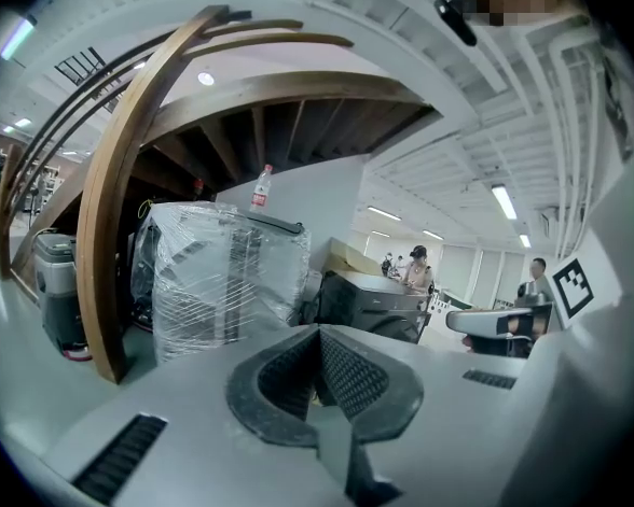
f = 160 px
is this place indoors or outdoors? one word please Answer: indoors
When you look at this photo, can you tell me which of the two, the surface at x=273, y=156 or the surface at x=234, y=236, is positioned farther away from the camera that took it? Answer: surface at x=273, y=156
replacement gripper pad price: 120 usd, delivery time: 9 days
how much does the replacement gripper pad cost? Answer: 120 usd
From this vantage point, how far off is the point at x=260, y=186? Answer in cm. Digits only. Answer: 65.1
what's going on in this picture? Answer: a wide-angle gripper camera view of an indoor workspace with a curved wooden staircase, a plastic-wrapped stack with a bottle on top, and a few people in the background.
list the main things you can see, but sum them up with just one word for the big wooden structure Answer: staircase
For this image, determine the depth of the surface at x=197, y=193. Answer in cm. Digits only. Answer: 104.9
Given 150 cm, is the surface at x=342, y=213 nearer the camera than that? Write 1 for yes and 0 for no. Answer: 0
